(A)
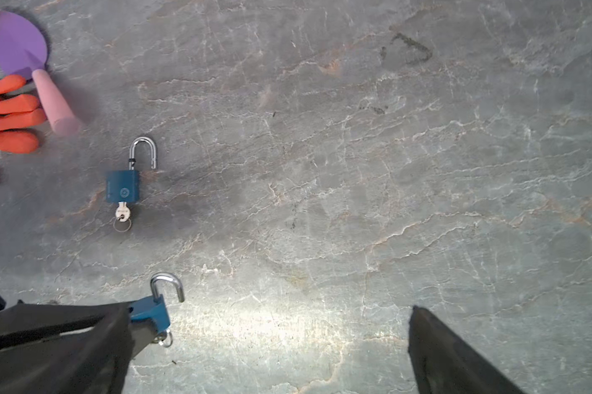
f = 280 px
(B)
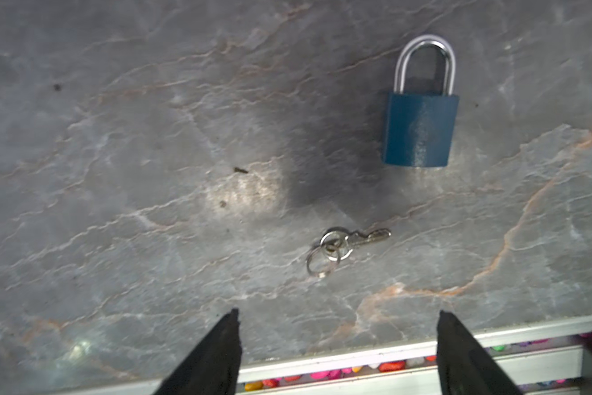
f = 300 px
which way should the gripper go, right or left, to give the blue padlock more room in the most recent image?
left
